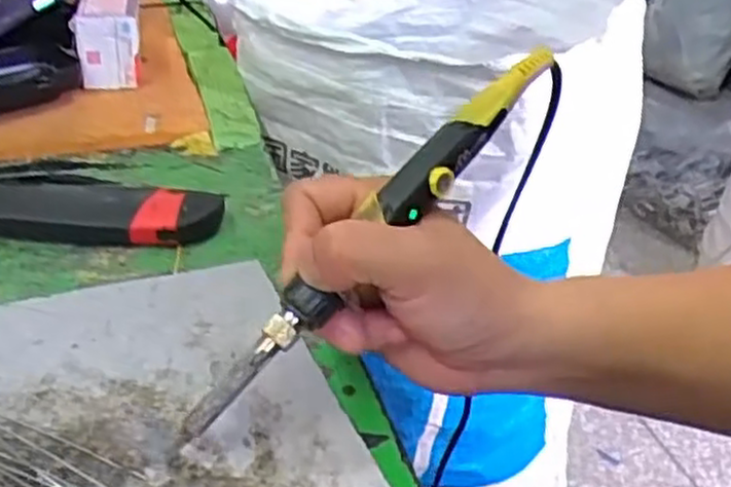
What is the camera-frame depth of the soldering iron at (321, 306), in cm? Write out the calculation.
Opposite edges: (183, 421), (559, 96)
Actual span across the line of sight ≈ 18.4 cm
Span in pixels = sqrt((559 - 183)^2 + (421 - 96)^2) = 497 px
Focal length ≈ 790 px
Distance = focal length * actual span / span in pixels = 790 * 18.4 / 497 = 29.2 cm
